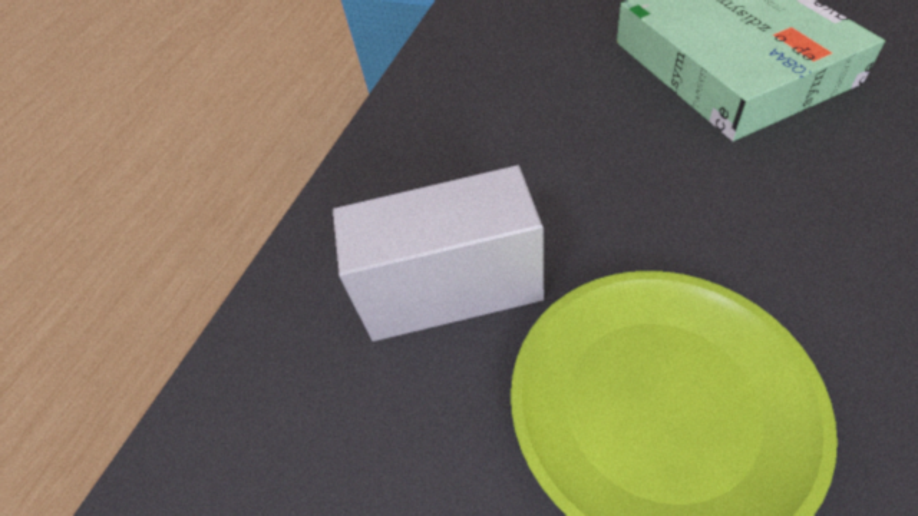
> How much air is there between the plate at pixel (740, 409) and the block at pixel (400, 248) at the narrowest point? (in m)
roughly 0.010 m
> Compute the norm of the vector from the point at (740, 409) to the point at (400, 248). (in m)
roughly 0.162 m
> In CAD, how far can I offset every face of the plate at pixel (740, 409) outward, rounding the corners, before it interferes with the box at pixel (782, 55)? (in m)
roughly 0.113 m
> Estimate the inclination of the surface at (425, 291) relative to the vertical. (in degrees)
roughly 0 deg
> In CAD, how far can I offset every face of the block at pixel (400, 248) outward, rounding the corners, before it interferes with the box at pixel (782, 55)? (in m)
roughly 0.144 m
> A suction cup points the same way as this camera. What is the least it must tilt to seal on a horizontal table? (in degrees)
roughly 37 deg
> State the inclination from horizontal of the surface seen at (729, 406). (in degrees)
roughly 0 deg
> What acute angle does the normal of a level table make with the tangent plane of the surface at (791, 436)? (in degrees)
roughly 66 deg
